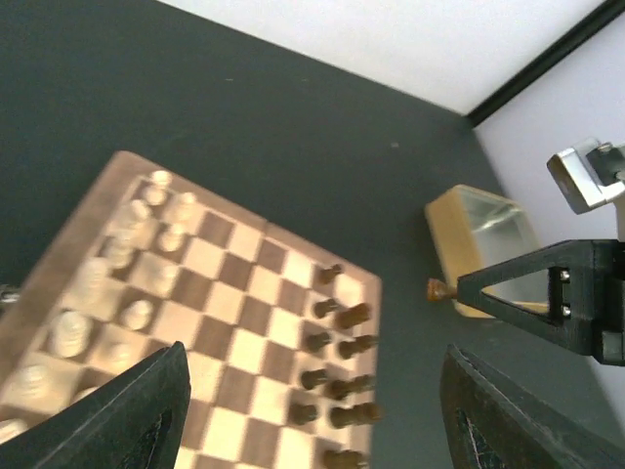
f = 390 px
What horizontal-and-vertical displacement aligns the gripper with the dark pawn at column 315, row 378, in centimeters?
0.1 to the left, 16.1 down
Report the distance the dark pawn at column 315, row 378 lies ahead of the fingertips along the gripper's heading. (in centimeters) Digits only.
15.3
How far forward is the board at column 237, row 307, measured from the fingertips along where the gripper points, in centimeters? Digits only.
18.8
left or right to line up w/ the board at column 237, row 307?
left
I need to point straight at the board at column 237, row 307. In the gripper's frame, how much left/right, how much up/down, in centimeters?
6.6 to the left, 11.8 down
